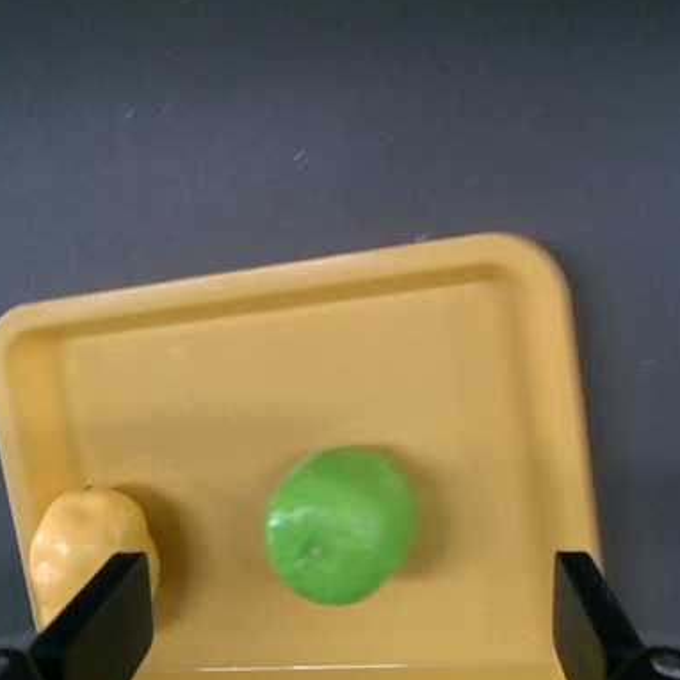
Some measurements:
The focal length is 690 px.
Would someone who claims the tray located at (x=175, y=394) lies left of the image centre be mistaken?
no

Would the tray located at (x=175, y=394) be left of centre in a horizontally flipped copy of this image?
no

